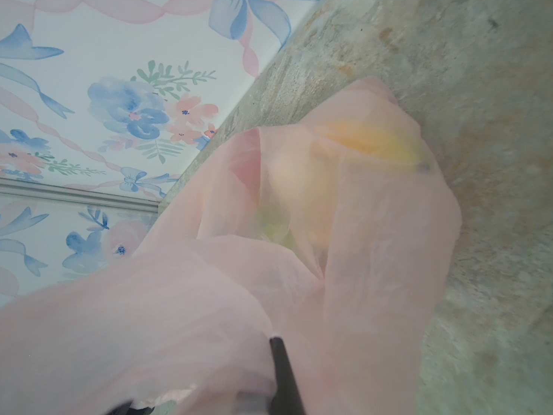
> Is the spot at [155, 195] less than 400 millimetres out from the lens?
No.
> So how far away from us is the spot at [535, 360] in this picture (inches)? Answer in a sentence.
The spot at [535, 360] has a depth from the camera of 5.3 inches.
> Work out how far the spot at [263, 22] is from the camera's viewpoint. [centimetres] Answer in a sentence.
The z-distance from the camera to the spot at [263, 22] is 35.2 centimetres.
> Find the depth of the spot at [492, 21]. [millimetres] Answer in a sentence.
The z-distance from the camera to the spot at [492, 21] is 169 millimetres.
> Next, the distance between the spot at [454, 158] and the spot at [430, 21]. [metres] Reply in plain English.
Straight-line distance, the spot at [454, 158] to the spot at [430, 21]: 0.106 metres.
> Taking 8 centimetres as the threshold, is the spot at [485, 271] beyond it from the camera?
Yes.
